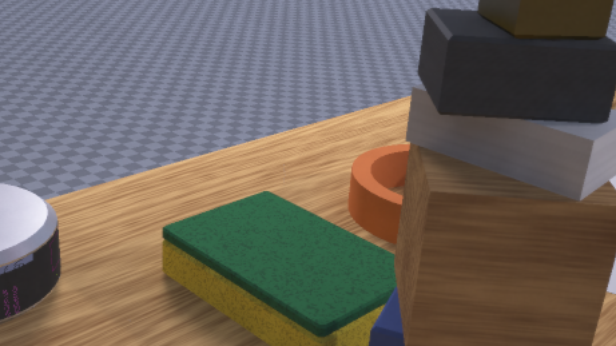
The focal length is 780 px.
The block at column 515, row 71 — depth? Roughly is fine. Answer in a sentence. As far as I can tell, the block at column 515, row 71 is 22 cm from the camera.
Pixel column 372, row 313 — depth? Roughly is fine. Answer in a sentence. As far as I can tell, pixel column 372, row 313 is 33 cm from the camera.
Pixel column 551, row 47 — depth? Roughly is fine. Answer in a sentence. As far as I can tell, pixel column 551, row 47 is 21 cm from the camera.
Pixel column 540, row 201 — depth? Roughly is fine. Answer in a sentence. As far as I can tell, pixel column 540, row 201 is 22 cm from the camera.
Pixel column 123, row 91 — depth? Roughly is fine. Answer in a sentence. As far as I can tell, pixel column 123, row 91 is 266 cm from the camera.
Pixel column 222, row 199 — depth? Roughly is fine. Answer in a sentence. As far as I can tell, pixel column 222, row 199 is 46 cm from the camera.
